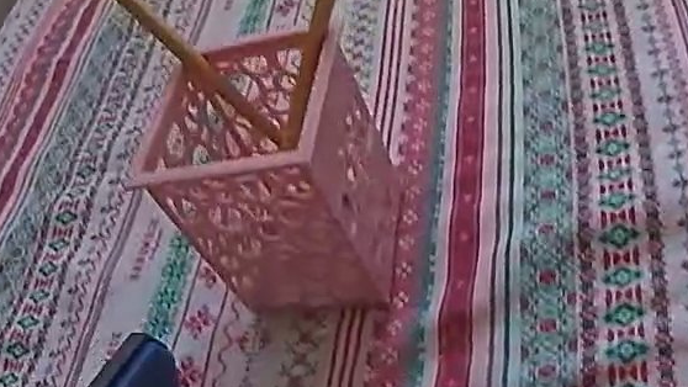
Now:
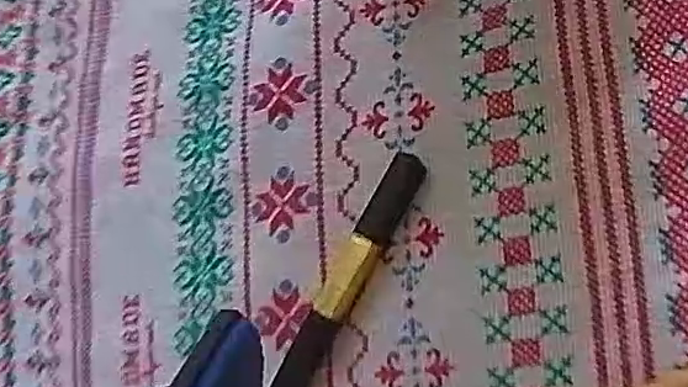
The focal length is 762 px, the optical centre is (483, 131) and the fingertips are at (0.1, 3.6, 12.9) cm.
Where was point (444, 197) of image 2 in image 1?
out of view
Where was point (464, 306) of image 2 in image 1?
out of view
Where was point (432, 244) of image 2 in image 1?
out of view
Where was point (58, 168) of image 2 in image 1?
[54, 383]
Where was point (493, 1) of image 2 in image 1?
[302, 349]
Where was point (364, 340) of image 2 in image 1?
out of view
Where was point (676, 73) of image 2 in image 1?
out of view
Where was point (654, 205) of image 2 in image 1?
out of view
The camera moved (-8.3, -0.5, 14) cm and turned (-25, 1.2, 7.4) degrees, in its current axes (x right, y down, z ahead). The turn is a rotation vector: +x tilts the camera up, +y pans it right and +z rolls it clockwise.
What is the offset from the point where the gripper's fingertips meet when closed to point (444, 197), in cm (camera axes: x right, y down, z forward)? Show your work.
Match in image 1: out of view, so can't triangulate
Depth ≈ 17.0 cm
Right of the camera = (x - centre x) × depth / focal length = (444 - 483) × 17.0 / 762 = -0.9 cm
Down from the camera = (y - centre y) × depth / focal length = (197 - 131) × 17.0 / 762 = 1.5 cm
Offset = (right, down, depth) - fingertips = (-0.9, 1.5, 17.0) - (0.1, 3.6, 12.9) = (-1.0, -2.1, 4.1) cm
Is that point where the fingertips would close? no
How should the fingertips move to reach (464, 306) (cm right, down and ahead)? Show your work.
Match in image 1: out of view, so can't triangulate
Depth ≈ 16.2 cm
Right of the camera = (x - centre x) × depth / focal length = (464 - 483) × 16.2 / 762 = -0.4 cm
Down from the camera = (y - centre y) × depth / focal length = (306 - 131) × 16.2 / 762 = 3.7 cm
Offset = (right, down, depth) - fingertips = (-0.4, 3.7, 16.2) - (0.1, 3.6, 12.9) = (-0.5, 0.1, 3.3) cm
Is that point where the fingertips would close? no
